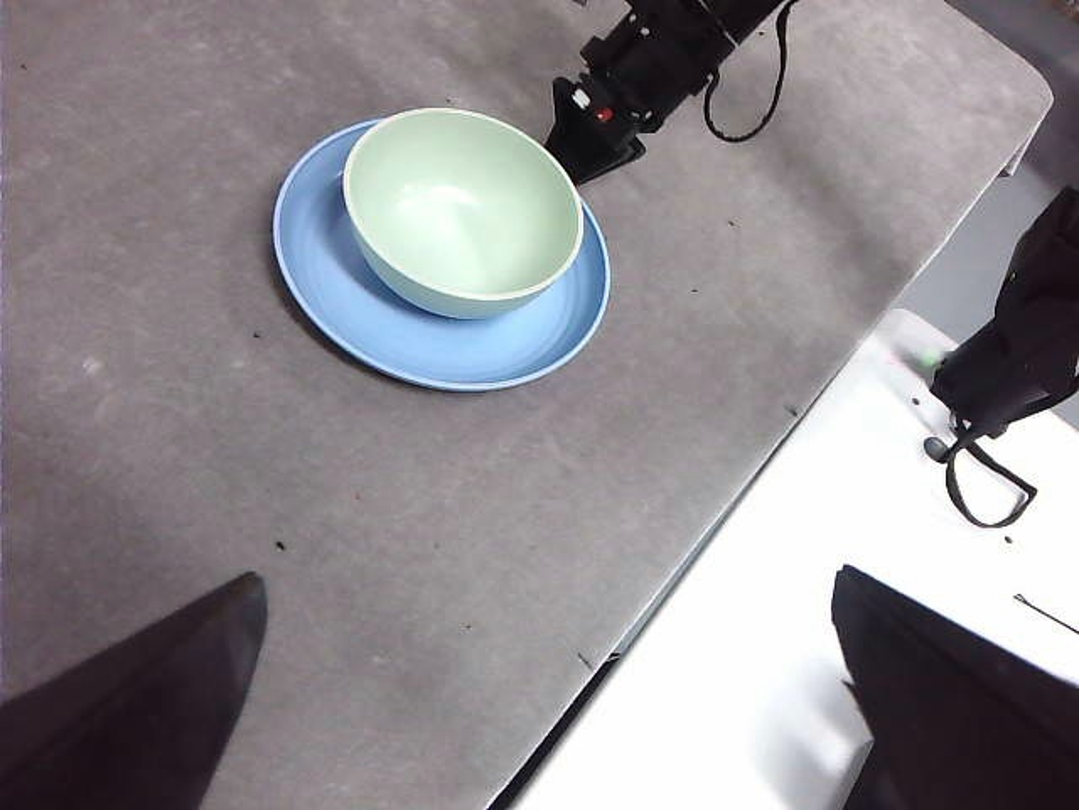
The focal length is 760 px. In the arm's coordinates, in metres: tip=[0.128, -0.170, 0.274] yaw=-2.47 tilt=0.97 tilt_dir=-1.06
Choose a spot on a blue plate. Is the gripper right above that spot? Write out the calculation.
Blue plate: pixel (429, 350)
Spot straight below the gripper: (423, 804)
Error right in the picture ≈ -0.019 m
Error up in the picture ≈ 0.230 m
Picture right, in the arm's axes = (cos(yaw), sin(yaw)) = (cos(-2.47), sin(-2.47)) = (-0.783, -0.622)
Picture up, in the arm's axes = (-sin(yaw), cos(yaw)) = (0.622, -0.783)
Move = error right · picture right + error up · picture up = -0.019 · (-0.783, -0.622) + 0.230 · (0.622, -0.783) = (0.158, -0.168) m
New position = tip + move = (0.128, -0.170) + (0.158, -0.168) = (0.286, -0.338) m
Length of the move = √(0.158² + (-0.168)²) = 0.231 m
Lined up (within 0.02 m)? 0.231 ≥ 0.02, so no
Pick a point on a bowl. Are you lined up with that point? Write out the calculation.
Bowl: pixel (466, 218)
Spot straight below the gripper: (423, 804)
Error right in the picture ≈ -0.005 m, ignoring height (the point only appears right of the landing spot because of the viewpoint)
Error up in the picture ≈ 0.339 m
Picture right, in the arm's axes = (cos(yaw), sin(yaw)) = (cos(-2.47), sin(-2.47)) = (-0.783, -0.622)
Picture up, in the arm's axes = (-sin(yaw), cos(yaw)) = (0.622, -0.783)
Move = error right · picture right + error up · picture up = -0.005 · (-0.783, -0.622) + 0.339 · (0.622, -0.783) = (0.215, -0.262) m
New position = tip + move = (0.128, -0.170) + (0.215, -0.262) = (0.343, -0.432) m
Length of the move = √(0.215² + (-0.262)²) = 0.339 m
Lined up (within 0.02 m)? 0.339 ≥ 0.02, so no
